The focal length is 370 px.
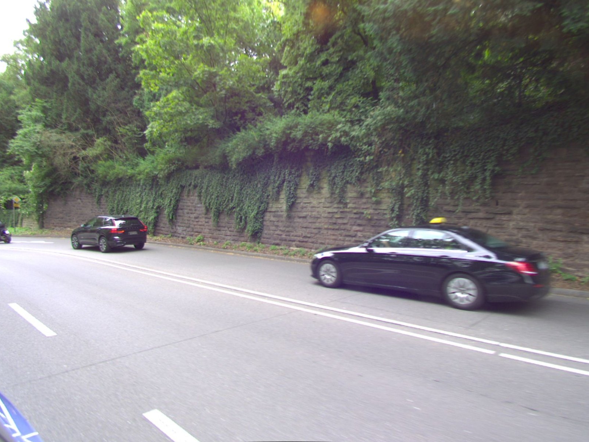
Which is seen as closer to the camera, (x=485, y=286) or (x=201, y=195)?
(x=485, y=286)

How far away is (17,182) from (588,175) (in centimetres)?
3848

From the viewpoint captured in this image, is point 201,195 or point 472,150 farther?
point 201,195

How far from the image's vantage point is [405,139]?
11065 millimetres

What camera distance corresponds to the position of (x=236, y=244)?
1678 centimetres

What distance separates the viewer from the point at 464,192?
9823mm

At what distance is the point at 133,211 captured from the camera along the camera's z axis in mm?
23247

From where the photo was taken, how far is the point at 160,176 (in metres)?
20.8

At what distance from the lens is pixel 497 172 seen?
30.3 ft

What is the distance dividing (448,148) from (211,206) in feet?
37.1

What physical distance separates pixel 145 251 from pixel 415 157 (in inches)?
506

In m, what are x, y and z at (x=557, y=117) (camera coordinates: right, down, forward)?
(6.04, -2.31, 8.46)

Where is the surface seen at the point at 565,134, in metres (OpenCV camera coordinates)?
(6.12, -1.90, 8.35)

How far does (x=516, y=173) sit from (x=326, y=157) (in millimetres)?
6021

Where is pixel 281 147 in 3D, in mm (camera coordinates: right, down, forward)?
(-508, -2671, 13793)

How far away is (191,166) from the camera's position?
65.4 ft

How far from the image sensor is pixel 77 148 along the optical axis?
25.4 meters

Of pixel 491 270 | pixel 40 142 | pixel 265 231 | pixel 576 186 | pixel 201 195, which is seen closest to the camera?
pixel 491 270

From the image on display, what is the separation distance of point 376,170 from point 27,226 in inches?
1231

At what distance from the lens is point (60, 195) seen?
90.7 ft

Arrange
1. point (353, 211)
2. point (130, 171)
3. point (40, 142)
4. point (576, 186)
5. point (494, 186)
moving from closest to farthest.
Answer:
1. point (576, 186)
2. point (494, 186)
3. point (353, 211)
4. point (130, 171)
5. point (40, 142)

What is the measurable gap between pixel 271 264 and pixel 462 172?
6479mm

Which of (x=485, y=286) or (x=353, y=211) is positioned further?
(x=353, y=211)
